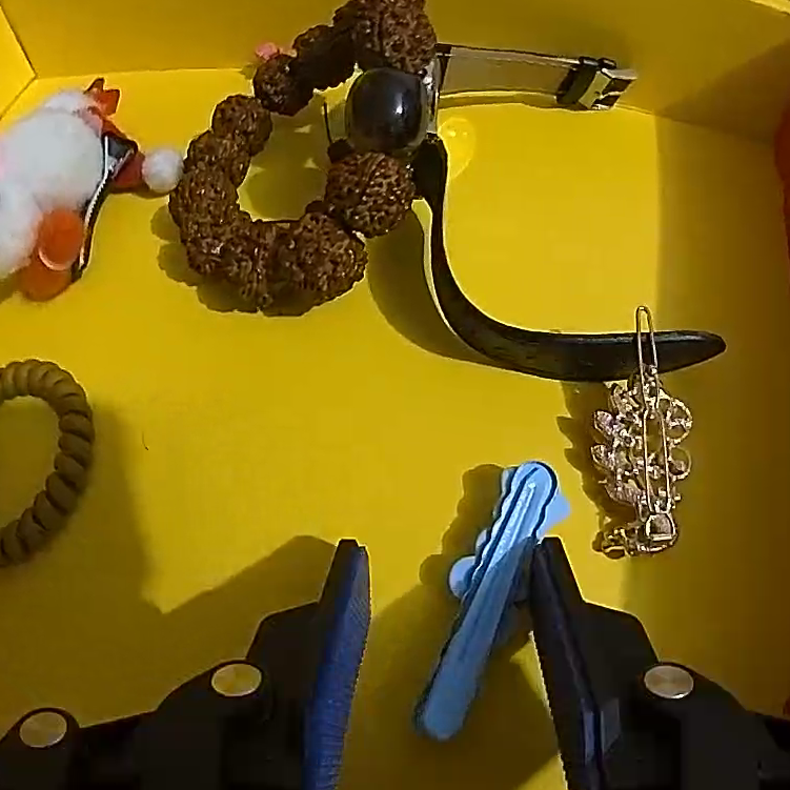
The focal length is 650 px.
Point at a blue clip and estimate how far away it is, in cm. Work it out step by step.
Position in the image: (490, 579)
Endpoints: (449, 581), (508, 611)
Span in pixels = √((508 - 449)² + (611 - 581)²) = 66 px
Physical span ≈ 1.3 cm
Depth = focal length × physical span / span in pixels = 650 × 1.3 / 66 = 12.8 cm
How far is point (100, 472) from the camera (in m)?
0.141
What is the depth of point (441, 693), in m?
0.111
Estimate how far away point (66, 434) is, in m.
0.140
